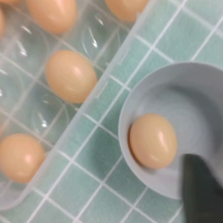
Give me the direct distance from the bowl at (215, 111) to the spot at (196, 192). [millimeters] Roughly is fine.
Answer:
222 millimetres
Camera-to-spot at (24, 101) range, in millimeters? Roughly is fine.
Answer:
307 millimetres
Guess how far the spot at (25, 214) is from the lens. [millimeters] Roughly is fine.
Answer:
313 millimetres
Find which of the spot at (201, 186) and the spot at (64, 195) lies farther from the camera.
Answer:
the spot at (64, 195)
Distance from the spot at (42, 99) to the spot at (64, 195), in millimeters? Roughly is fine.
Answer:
103 millimetres
